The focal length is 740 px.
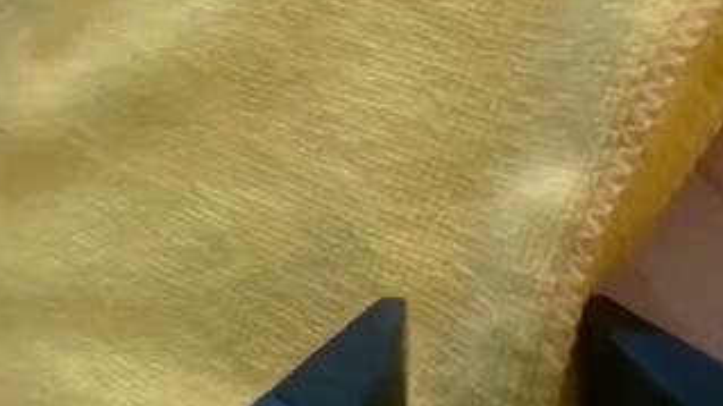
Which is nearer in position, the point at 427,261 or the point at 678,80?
the point at 678,80

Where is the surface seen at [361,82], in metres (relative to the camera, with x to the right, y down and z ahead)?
(0.000, -0.022, 0.136)

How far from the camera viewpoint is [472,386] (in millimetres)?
114

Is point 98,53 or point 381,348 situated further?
point 98,53

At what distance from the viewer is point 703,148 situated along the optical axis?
0.356 ft

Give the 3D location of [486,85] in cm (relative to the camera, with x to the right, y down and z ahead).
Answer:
(2.2, -2.0, 12.6)

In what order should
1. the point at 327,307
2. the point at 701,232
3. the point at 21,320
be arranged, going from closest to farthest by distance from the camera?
1. the point at 701,232
2. the point at 327,307
3. the point at 21,320

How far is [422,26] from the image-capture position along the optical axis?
133 millimetres

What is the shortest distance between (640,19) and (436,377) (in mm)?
65

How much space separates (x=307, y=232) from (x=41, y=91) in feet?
0.250

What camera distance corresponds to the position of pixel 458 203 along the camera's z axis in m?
0.124

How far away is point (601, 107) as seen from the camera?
0.360 ft

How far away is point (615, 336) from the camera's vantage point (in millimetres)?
86

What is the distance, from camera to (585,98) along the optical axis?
0.112 m

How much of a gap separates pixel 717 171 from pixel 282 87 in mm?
81

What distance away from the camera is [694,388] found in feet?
0.234
